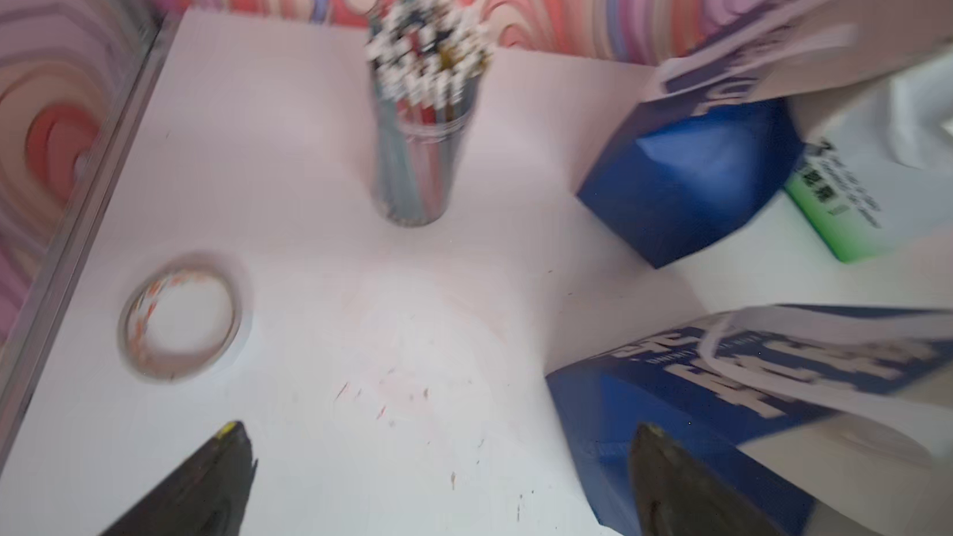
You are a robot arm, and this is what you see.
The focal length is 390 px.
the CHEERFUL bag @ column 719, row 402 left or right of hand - right
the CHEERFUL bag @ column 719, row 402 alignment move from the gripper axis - right 142mm; down 73mm
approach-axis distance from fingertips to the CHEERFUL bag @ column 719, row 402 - 73mm
